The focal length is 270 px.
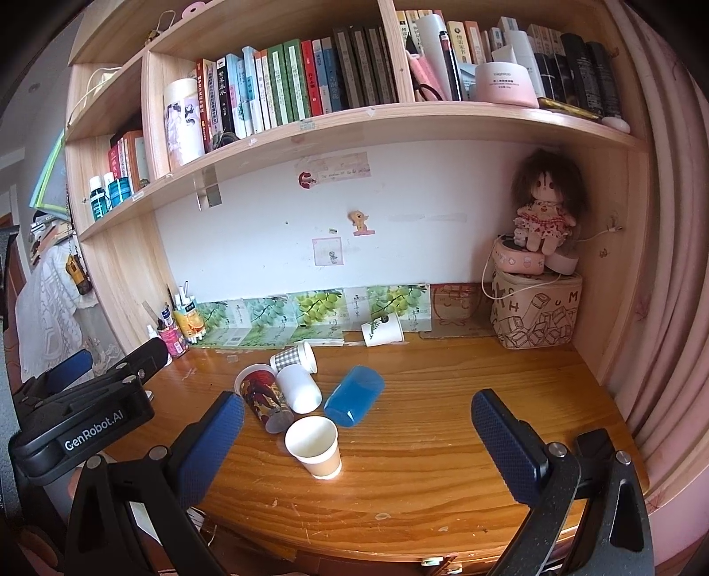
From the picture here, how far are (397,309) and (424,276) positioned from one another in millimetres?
112

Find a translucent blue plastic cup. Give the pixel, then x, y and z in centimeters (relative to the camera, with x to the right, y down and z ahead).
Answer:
(355, 395), at (-0.6, 13.7, 43.5)

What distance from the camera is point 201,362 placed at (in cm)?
66.2

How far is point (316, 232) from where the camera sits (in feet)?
2.06

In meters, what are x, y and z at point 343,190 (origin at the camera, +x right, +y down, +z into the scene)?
(-0.035, -0.275, 0.571)

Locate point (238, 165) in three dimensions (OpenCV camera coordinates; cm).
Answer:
(-20.7, -25.4, 38.9)

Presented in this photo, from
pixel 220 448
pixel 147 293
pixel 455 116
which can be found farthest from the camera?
pixel 147 293

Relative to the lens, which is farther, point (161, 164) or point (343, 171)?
point (343, 171)

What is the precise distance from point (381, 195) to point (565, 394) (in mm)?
564

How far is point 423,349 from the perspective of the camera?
0.59 m

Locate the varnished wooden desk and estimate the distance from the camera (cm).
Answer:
(421, 448), 37.8 cm

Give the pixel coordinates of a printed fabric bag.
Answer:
(534, 313)

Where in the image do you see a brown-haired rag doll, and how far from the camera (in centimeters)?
(545,200), 42.1 centimeters

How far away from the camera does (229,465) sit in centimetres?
37.6

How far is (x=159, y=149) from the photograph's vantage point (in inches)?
11.72

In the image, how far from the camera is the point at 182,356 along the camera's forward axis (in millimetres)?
703

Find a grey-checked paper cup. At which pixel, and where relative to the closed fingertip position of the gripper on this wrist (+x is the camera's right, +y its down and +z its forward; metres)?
(294, 358), offset (-0.132, 0.056, 0.410)

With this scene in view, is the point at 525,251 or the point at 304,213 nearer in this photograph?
the point at 525,251

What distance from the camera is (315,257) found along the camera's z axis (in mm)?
662

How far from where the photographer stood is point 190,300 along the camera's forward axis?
2.367 ft

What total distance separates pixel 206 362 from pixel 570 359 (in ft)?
2.98

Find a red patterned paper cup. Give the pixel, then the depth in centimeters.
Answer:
(262, 400), 43.0 centimeters

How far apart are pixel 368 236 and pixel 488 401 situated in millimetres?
561
